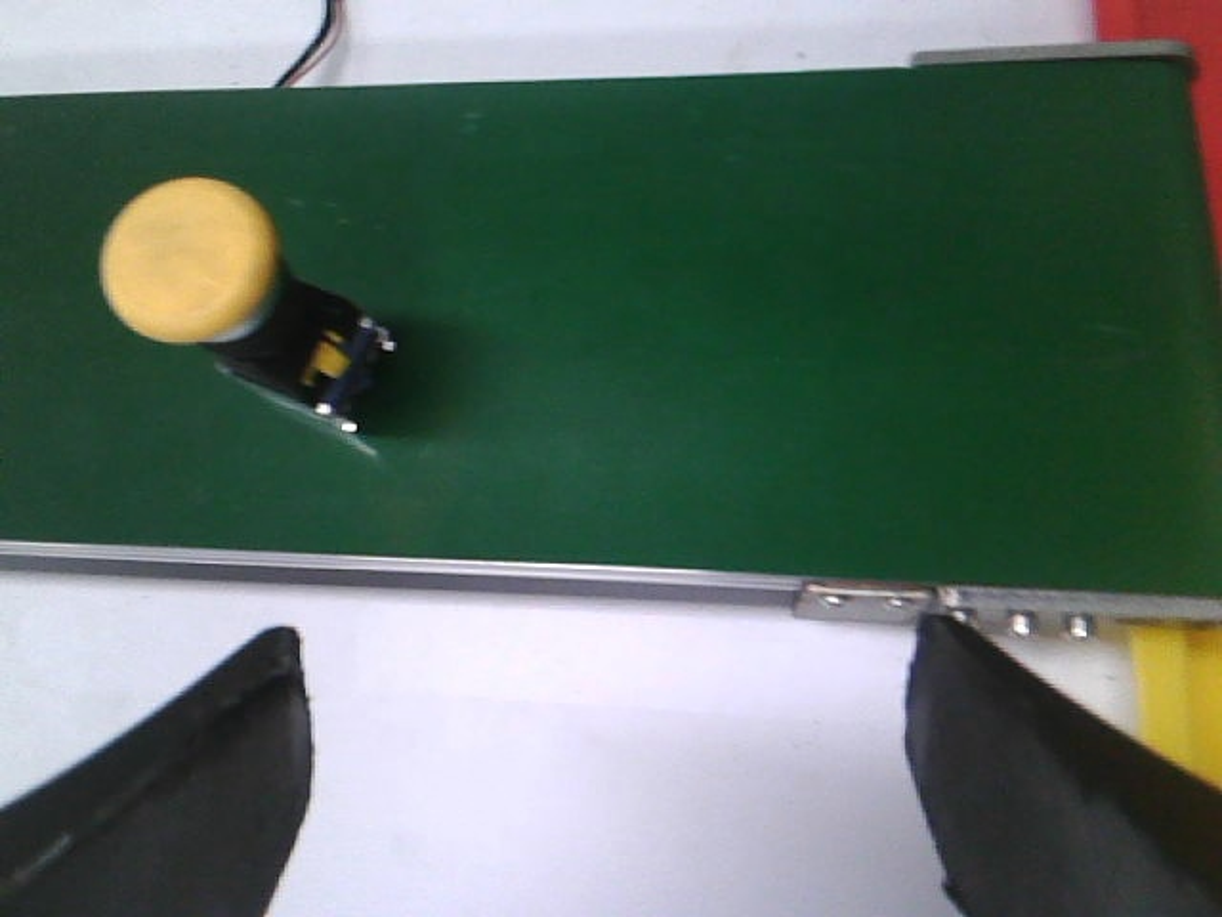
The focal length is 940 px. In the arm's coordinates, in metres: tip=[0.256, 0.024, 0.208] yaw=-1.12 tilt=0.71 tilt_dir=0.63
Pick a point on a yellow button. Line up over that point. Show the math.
Yellow button: at (231, 287)
Spot straight below the gripper: (719, 735)
Error right in the image ≈ -0.085 m
Error up in the image ≈ 0.084 m
Image right, in the arm's axes = (cos(yaw), sin(yaw)) = (cos(-1.12), sin(-1.12)) = (0.436, -0.900)
Image up, in the arm's axes = (-sin(yaw), cos(yaw)) = (0.900, 0.436)
Move = error right × image right + error up × image up = -0.085 × (0.436, -0.900) + 0.084 × (0.900, 0.436) = (0.039, 0.113) m
Target = tip + move = (0.256, 0.024) + (0.039, 0.113) = (0.295, 0.137) m
Length of the move = √(0.039² + 0.113²) = 0.120 m
Lined up before moving (within 0.02 m)? 0.120 ≥ 0.02, so no
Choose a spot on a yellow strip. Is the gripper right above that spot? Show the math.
Yellow strip: at (1175, 690)
Spot straight below the gripper: (719, 735)
Error right in the image ≈ 0.126 m
Error up in the image ≈ 0.010 m
Image right, in the arm's axes = (cos(yaw), sin(yaw)) = (cos(-1.12), sin(-1.12)) = (0.436, -0.900)
Image up, in the arm's axes = (-sin(yaw), cos(yaw)) = (0.900, 0.436)
Move = error right × image right + error up × image up = 0.126 × (0.436, -0.900) + 0.010 × (0.900, 0.436) = (0.064, -0.109) m
Target = tip + move = (0.256, 0.024) + (0.064, -0.109) = (0.320, -0.085) m
Length of the move = √(0.064² + (-0.109)²) = 0.126 m
Lined up (within 0.02 m)? 0.126 ≥ 0.02, so no
